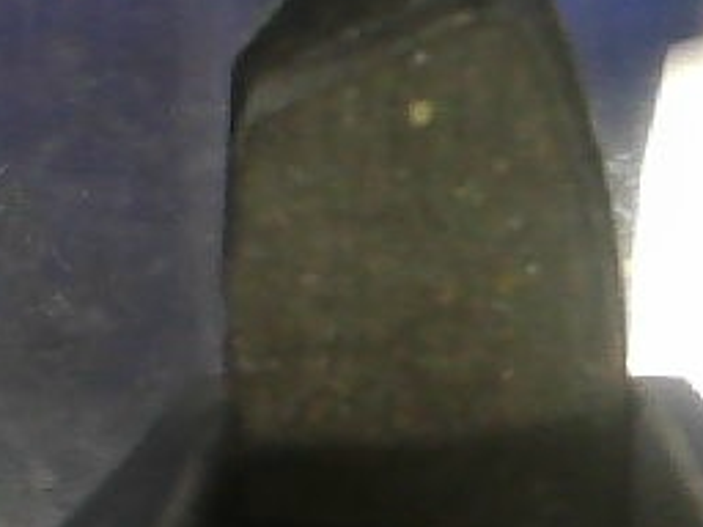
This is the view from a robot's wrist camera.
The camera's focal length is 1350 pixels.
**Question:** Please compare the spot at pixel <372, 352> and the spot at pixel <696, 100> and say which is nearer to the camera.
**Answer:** spot at pixel <372, 352>

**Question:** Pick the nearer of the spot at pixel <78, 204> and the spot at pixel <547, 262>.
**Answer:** spot at pixel <547, 262>

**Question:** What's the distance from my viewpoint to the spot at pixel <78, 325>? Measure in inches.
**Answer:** 14.6

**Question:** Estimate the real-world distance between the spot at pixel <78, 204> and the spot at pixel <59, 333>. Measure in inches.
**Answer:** 1.8

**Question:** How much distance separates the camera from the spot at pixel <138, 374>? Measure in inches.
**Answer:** 14.3

